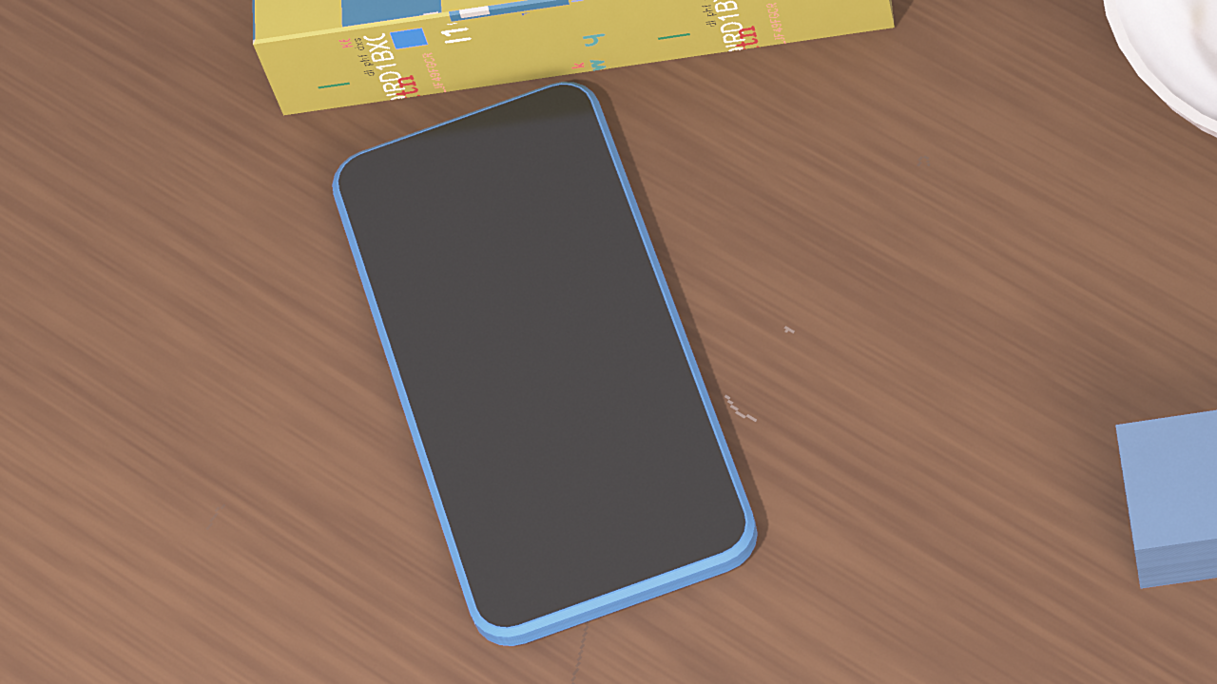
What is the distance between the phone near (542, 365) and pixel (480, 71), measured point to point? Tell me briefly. Best guess: 9.5 cm.
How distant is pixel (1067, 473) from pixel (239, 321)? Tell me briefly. Looks like 22.6 cm.
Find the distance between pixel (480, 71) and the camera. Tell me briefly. 115.4 cm or so.
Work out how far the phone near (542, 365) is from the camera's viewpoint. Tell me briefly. It's roughly 110.3 cm from the lens.
